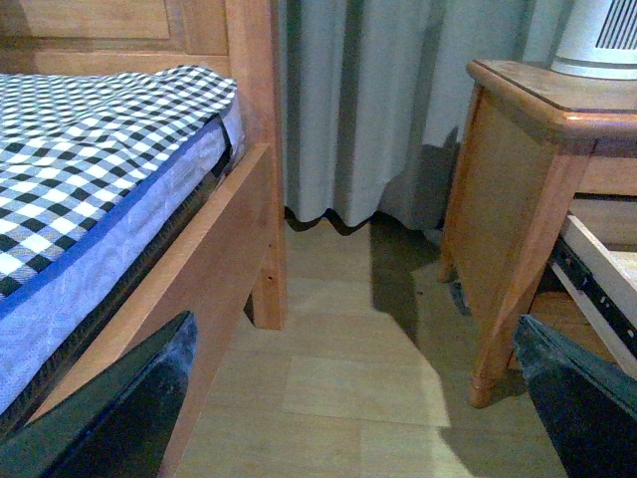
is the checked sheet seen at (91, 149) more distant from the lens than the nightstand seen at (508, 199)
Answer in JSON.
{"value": false}
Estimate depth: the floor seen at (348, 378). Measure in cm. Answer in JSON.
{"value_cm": 70.0}
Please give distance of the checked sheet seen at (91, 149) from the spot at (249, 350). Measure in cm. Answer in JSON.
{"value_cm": 54.1}
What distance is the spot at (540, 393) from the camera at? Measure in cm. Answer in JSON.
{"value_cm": 9.1}
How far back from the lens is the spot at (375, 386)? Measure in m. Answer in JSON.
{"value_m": 0.685}
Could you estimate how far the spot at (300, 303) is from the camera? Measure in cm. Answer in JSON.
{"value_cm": 87.0}
